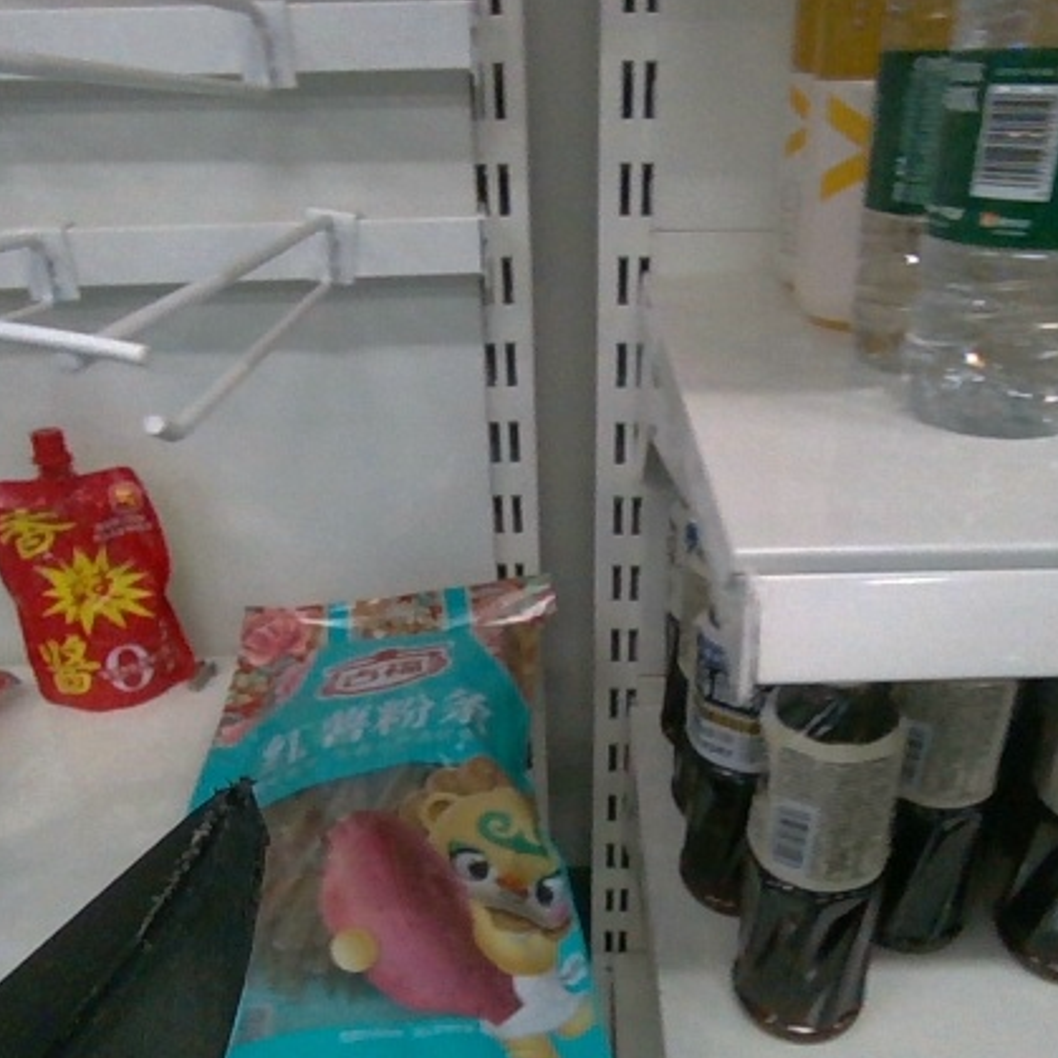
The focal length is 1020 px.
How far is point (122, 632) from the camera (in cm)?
61.5
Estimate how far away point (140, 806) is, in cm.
55.1
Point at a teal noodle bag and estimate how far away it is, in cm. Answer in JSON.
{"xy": [415, 1036], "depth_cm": 37.8}
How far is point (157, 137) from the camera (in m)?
0.523
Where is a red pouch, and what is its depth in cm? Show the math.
Position in the image: (71, 539)
Edge pixels: (33, 435), (136, 704)
Size in the image = √((136 − 33)² + (704 − 435)²) = 288 px
Physical size ≈ 17.5 cm
Depth = focal length × physical size / size in the image = 1020 × 17.5 / 288 = 62.0 cm
